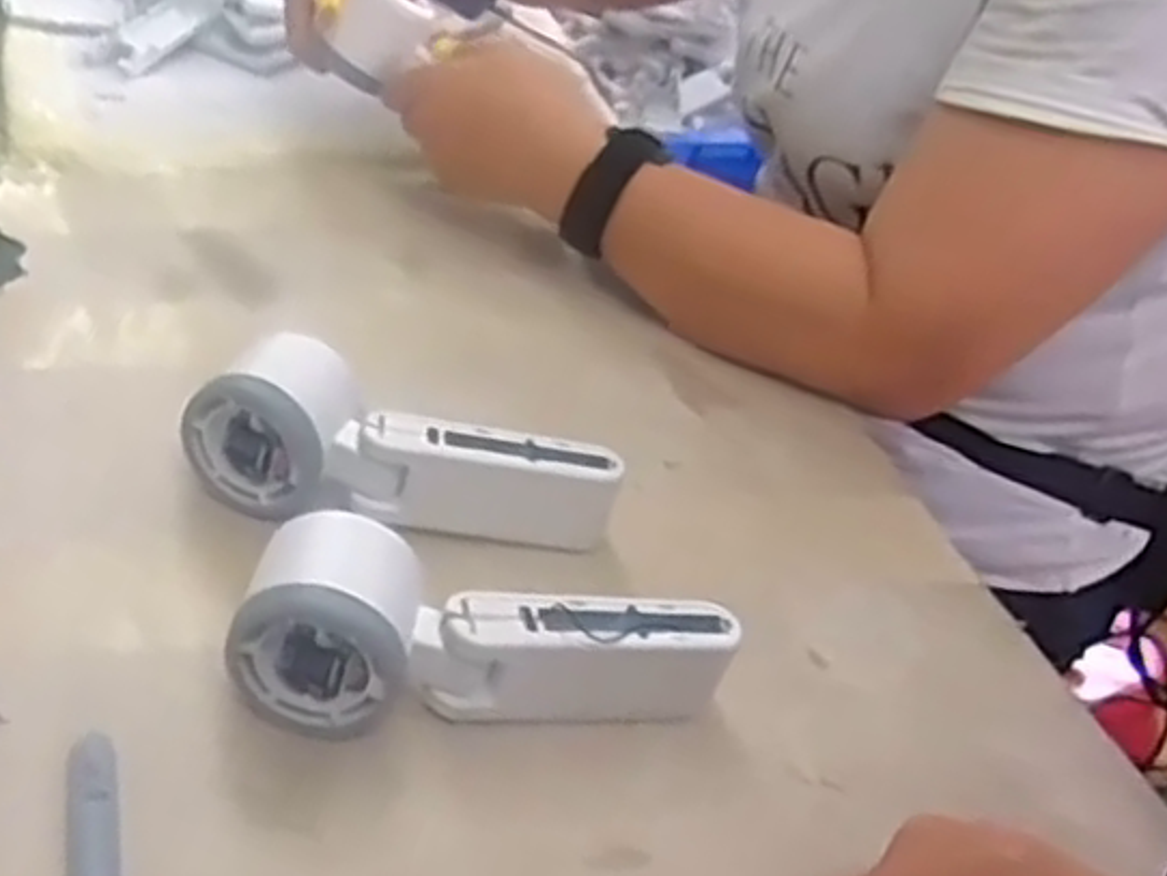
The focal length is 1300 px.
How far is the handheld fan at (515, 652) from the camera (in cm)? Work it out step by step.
Opposite edges: (247, 586), (711, 701)
Real size ≈ 15.8 cm
Size in the image = sqrt((711 - 247)^2 + (701 - 586)^2) = 478 px
Depth = focal length * real size / size in the image = 1300 * 15.8 / 478 = 43.0 cm
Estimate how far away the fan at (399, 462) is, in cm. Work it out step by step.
Opposite edges: (189, 398), (603, 537)
Real size ≈ 17.3 cm
Size in the image = sqrt((603 - 189)^2 + (537 - 398)^2) = 437 px
Depth = focal length * real size / size in the image = 1300 * 17.3 / 437 = 51.5 cm
